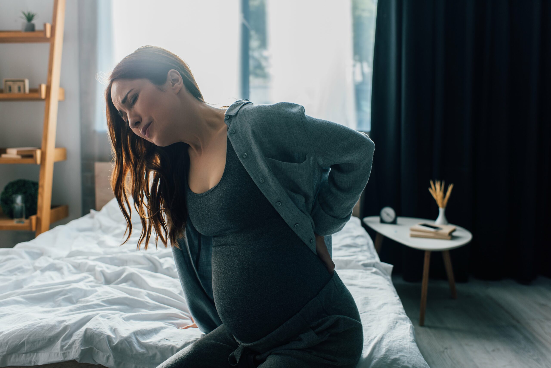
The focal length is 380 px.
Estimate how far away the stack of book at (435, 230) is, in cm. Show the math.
Opposite edges: (410, 227), (455, 230)
Actual size across the view ~ 24.3 cm
Size in the image = sqrt((455 - 410)**2 + (230 - 227)**2) = 45 px
Distance from the camera = focal length * actual size / size in the image = 380 * 24.3 / 45 = 205.2 cm
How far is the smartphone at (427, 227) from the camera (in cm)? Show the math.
Opposite edges: (416, 225), (442, 228)
Actual size across the view ~ 14.5 cm
Size in the image = sqrt((442 - 416)**2 + (228 - 225)**2) = 26 px
Distance from the camera = focal length * actual size / size in the image = 380 * 14.5 / 26 = 211.9 cm
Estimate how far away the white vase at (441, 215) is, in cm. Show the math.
Opposite edges: (441, 207), (441, 224)
Actual size across the view ~ 10.0 cm
Size in the image = 224 - 207 = 17 px
Distance from the camera = focal length * actual size / size in the image = 380 * 10.0 / 17 = 223.5 cm
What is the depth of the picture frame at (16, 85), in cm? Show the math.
Opposite edges: (3, 85), (28, 85)
Actual size across the view ~ 16.7 cm
Size in the image = 28 - 3 = 25 px
Distance from the camera = focal length * actual size / size in the image = 380 * 16.7 / 25 = 253.8 cm
